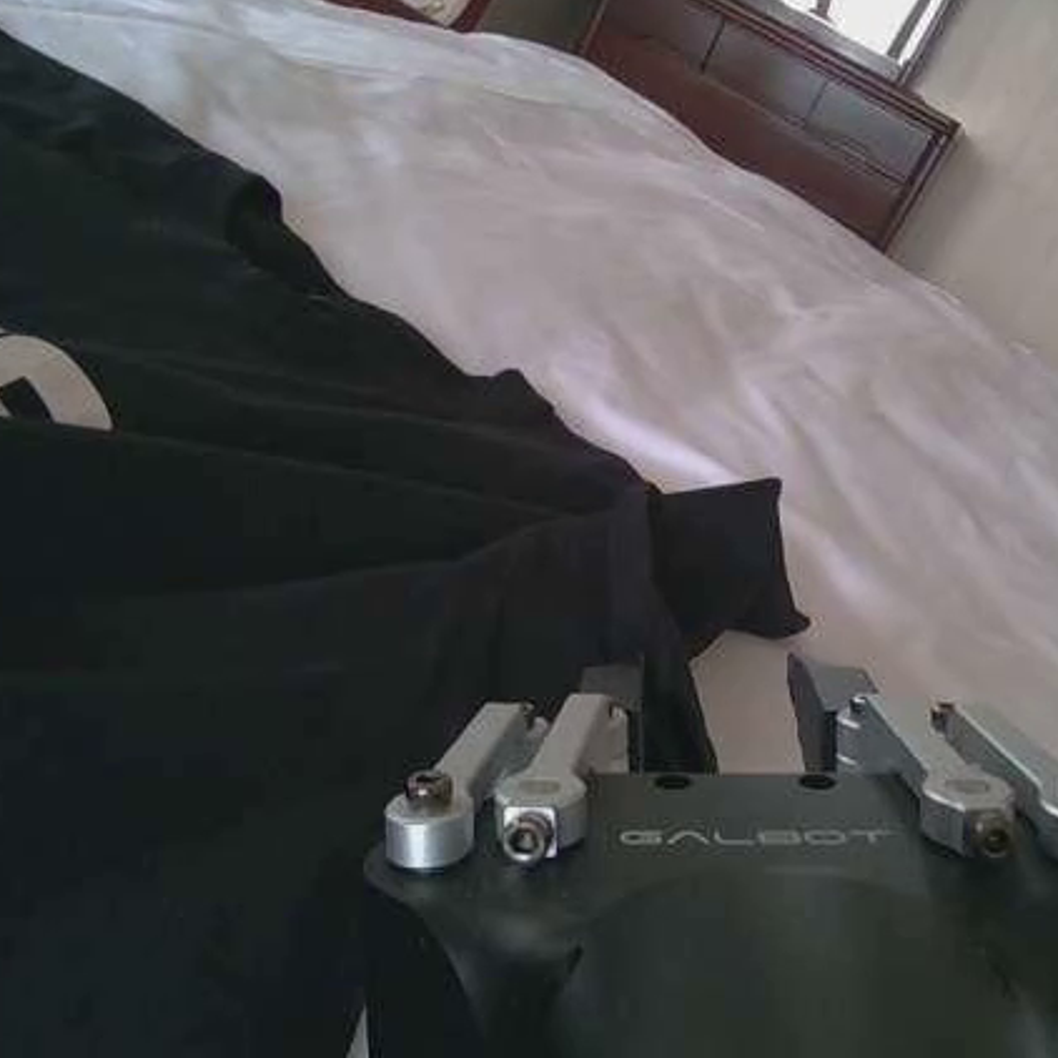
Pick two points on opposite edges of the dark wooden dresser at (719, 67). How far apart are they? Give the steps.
Real span ≈ 112.4 cm
Edges: (605, 0), (922, 187)
Apparent span = sqrt((922 - 605)^2 + (187 - 0)^2) = 368 px
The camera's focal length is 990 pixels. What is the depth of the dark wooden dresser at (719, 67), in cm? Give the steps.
Distance = focal length * real span / apparent span = 990 * 112.4 / 368 = 302.4 cm
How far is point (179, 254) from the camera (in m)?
0.37
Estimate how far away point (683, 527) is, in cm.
32.7
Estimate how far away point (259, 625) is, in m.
0.23
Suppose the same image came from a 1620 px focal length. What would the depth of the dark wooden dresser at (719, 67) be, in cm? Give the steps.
Distance = focal length * real span / apparent span = 1620 * 112.4 / 368 = 494.8 cm
